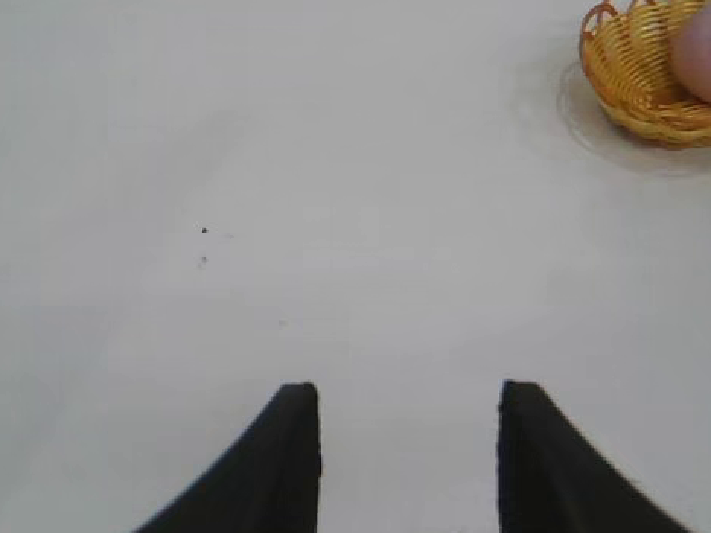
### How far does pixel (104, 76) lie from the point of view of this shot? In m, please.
Around 0.495 m.

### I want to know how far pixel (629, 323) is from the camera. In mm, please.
Around 377 mm.

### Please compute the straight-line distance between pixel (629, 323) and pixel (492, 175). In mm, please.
Around 113 mm.

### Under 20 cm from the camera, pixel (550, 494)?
Yes.

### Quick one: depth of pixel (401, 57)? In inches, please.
Around 19.5 in.

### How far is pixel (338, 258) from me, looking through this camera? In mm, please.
Around 408 mm.

